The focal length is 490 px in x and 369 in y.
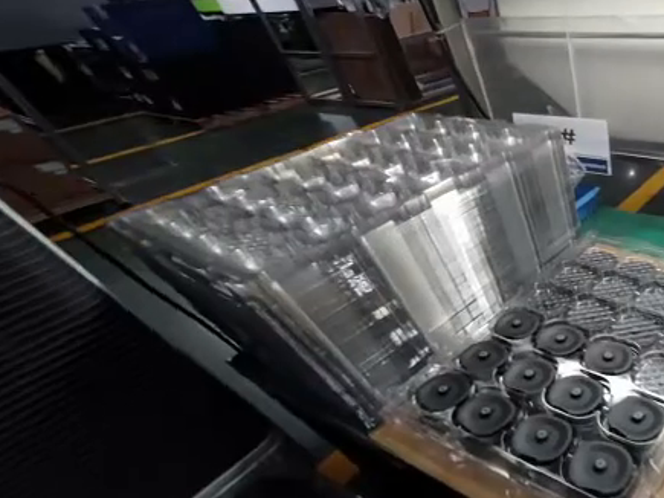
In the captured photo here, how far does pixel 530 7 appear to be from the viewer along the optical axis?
737 millimetres

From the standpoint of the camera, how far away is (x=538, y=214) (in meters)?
0.68

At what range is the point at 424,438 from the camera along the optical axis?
0.59m

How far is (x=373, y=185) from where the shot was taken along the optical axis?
0.68 m

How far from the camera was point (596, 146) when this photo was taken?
2.578ft

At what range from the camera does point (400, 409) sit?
620 millimetres

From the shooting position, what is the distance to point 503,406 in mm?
547

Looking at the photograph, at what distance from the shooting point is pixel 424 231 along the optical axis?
568mm

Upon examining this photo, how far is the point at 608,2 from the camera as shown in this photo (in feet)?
2.05
